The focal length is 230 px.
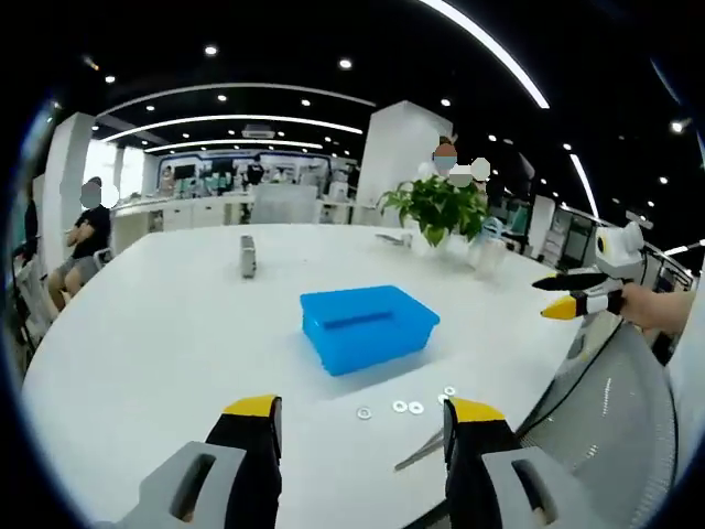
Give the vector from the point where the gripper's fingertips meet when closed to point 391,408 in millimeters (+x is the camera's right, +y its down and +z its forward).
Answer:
(26, 73, 108)

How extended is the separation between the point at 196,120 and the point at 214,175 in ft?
4.595

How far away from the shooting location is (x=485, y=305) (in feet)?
1.672

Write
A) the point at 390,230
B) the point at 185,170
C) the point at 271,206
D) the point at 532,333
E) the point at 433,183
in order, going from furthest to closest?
the point at 185,170 → the point at 271,206 → the point at 390,230 → the point at 433,183 → the point at 532,333

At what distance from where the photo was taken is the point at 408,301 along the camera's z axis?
36.6 cm

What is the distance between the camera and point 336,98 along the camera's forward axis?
2989 millimetres

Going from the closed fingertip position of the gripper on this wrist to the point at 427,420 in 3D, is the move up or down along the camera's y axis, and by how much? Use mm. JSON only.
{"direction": "down", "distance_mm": 85}

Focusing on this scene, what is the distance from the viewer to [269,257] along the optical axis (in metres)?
0.605

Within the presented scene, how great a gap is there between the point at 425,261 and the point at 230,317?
634 mm

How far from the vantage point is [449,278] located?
654 mm

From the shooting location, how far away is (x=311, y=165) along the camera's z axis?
4.494 meters

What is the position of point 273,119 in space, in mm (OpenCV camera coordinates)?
(-1853, -3416, 3610)

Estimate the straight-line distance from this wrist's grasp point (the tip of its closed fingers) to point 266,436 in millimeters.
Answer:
63

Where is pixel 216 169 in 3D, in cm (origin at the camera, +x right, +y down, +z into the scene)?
(-320.3, -253.1, 383.0)

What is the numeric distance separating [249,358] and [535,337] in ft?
1.746

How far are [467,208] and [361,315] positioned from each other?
1.774ft

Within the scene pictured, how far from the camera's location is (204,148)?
353.9 centimetres

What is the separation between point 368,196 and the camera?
3.306m

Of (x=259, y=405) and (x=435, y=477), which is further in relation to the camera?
(x=435, y=477)

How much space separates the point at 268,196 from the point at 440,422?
1708 millimetres

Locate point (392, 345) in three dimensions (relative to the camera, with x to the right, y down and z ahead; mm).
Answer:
(36, 75, 281)

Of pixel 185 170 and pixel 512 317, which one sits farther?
pixel 185 170

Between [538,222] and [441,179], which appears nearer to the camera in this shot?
[441,179]

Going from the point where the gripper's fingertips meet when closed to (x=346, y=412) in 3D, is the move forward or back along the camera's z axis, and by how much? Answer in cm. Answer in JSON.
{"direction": "forward", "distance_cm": 9.5}

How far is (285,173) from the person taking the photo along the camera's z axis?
4.398 metres

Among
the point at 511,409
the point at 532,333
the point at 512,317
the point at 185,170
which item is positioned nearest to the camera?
the point at 511,409

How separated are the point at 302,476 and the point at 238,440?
128mm
